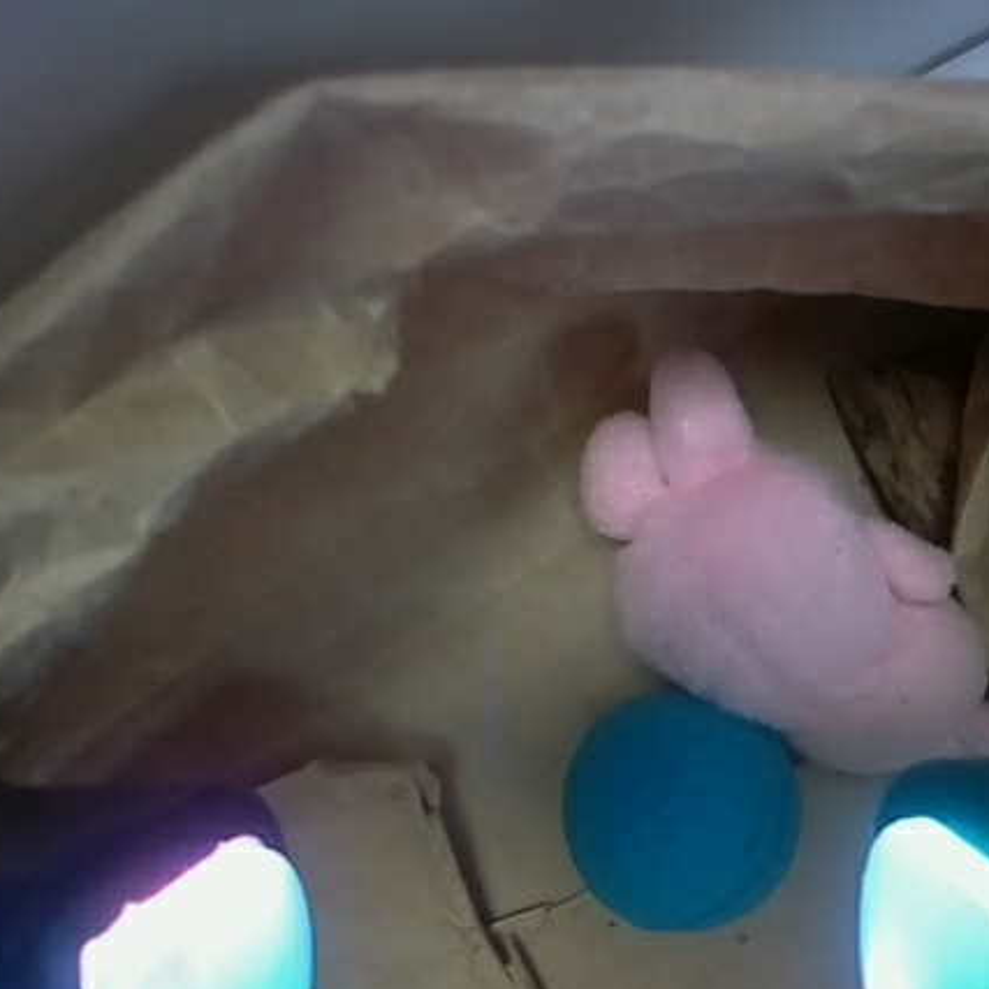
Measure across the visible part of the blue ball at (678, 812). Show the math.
Physical size: about 3.7 cm
Opposite edges: (563, 812), (800, 812)
Apparent size = 800 - 563 = 237 px
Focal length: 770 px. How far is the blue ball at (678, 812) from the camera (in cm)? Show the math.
Depth = focal length * physical size / apparent size = 770 * 3.7 / 237 = 12.0 cm
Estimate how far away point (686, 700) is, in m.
0.121
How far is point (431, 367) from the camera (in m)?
0.118
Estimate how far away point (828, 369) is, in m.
0.135
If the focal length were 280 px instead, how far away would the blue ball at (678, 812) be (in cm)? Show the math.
Depth = focal length * physical size / apparent size = 280 * 3.7 / 237 = 4.4 cm
